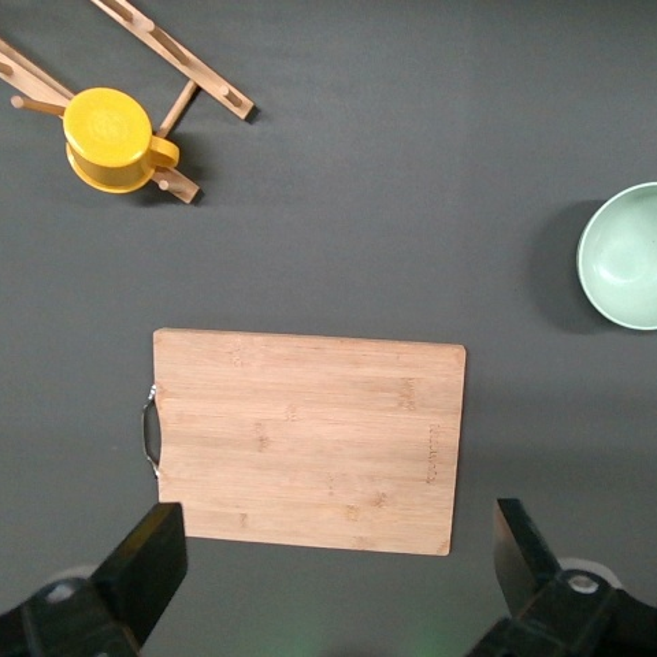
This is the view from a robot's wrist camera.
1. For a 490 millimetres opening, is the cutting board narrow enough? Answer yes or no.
yes
